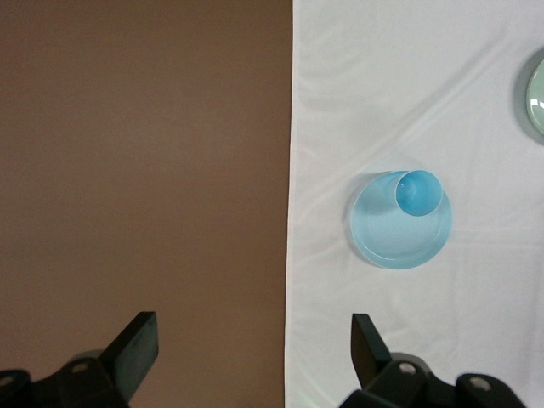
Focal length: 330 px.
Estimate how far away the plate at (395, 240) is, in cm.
61.7
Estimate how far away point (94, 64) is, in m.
0.594
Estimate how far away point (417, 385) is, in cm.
9.7
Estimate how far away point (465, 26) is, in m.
0.565
